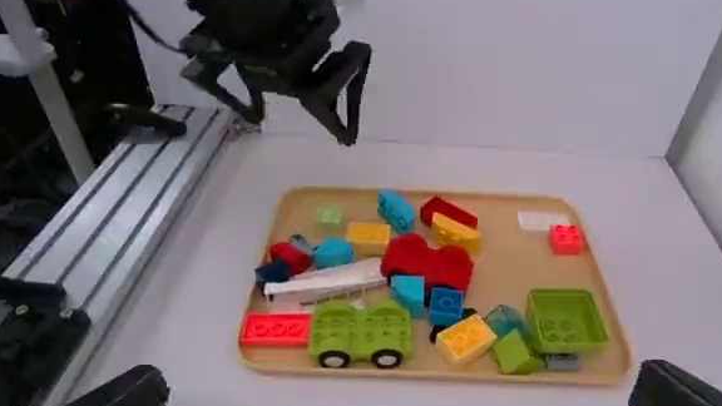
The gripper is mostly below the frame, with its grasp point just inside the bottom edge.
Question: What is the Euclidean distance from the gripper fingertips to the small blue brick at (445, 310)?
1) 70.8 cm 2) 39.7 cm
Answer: 2) 39.7 cm

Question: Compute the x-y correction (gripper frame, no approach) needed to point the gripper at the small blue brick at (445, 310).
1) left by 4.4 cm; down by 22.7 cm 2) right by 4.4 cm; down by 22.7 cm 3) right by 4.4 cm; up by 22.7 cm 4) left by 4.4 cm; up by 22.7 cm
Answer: 2) right by 4.4 cm; down by 22.7 cm

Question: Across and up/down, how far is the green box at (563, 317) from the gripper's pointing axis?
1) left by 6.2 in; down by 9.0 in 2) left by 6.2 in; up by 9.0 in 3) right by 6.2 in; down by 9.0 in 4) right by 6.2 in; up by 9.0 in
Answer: 3) right by 6.2 in; down by 9.0 in

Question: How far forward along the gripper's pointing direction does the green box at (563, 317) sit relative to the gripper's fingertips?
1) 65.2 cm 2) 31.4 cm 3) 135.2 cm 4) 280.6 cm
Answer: 2) 31.4 cm

